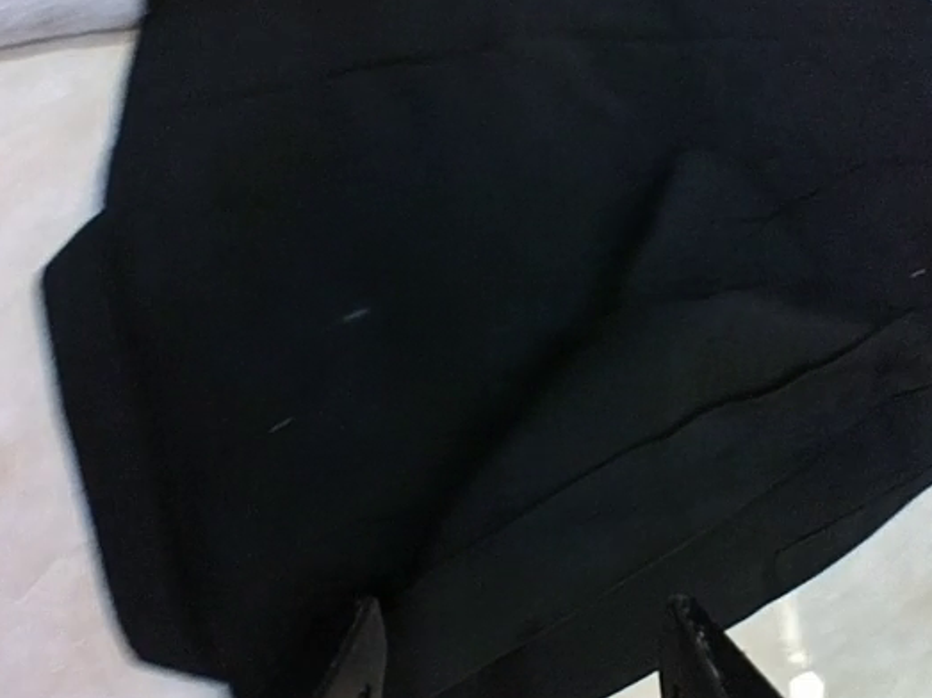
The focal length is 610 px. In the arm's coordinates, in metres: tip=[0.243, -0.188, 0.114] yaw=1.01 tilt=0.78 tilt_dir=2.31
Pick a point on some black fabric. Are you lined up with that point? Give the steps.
Black fabric: pixel (549, 267)
Going straight down, the gripper lands at: (442, 568)
Error right in the image: about 0.038 m
Error up in the image: about 0.110 m
Image right, in the arm's axes = (cos(yaw), sin(yaw)) = (cos(1.01), sin(1.01)) = (0.532, 0.847)
Image up, in the arm's axes = (-sin(yaw), cos(yaw)) = (-0.847, 0.532)
Move = error right * image right + error up * image up = 0.038 * (0.532, 0.847) + 0.110 * (-0.847, 0.532) = (-0.073, 0.091) m
Goal = tip + move = (0.243, -0.188) + (-0.073, 0.091) = (0.170, -0.097) m
Distance to move = sqrt((-0.073)^2 + 0.091^2) = 0.117 m
Lined up (within 0.02 m)? 0.117 >= 0.02, so no
